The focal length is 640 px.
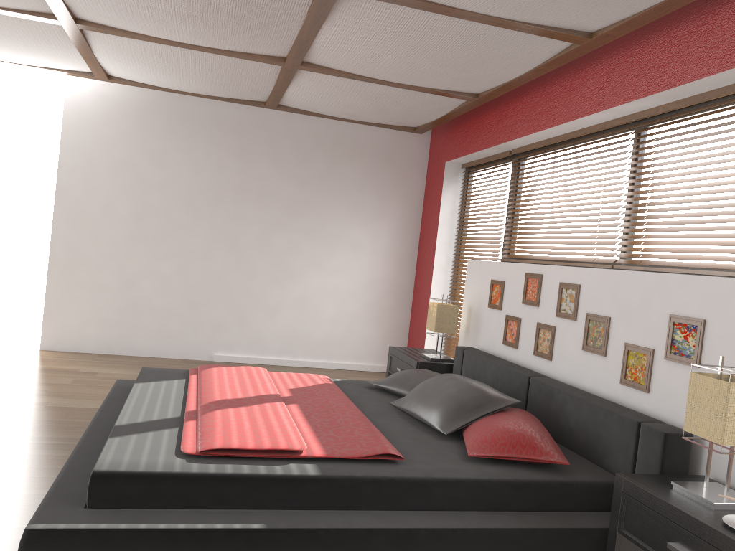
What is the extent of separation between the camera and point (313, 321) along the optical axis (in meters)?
6.22

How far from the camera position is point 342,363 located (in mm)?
6314

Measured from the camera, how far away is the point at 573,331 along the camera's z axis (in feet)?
11.5

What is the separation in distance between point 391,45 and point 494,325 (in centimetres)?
199

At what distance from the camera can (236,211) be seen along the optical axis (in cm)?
599

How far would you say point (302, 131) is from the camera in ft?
20.0

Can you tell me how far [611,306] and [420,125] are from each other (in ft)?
10.2

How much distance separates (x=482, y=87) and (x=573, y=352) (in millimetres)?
1961

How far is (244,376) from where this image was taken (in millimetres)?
3697

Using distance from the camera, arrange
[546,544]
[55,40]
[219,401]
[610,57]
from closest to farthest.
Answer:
[546,544]
[219,401]
[610,57]
[55,40]

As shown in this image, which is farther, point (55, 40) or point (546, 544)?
point (55, 40)

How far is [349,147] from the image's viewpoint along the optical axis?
6228mm

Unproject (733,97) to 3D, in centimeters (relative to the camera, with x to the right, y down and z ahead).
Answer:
(171, -83, 298)

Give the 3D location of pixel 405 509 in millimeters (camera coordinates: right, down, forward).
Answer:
(143, 884, 2409)

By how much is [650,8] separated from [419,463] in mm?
2231

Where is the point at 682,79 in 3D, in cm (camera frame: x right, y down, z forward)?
(150, -93, 302)

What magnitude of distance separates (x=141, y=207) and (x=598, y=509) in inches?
182

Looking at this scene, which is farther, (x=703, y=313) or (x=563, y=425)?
(x=563, y=425)

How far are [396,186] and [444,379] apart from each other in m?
3.30

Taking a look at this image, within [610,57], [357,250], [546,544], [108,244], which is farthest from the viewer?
[357,250]

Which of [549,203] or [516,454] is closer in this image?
[516,454]

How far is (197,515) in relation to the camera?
2.16m

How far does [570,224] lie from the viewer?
4.24 metres
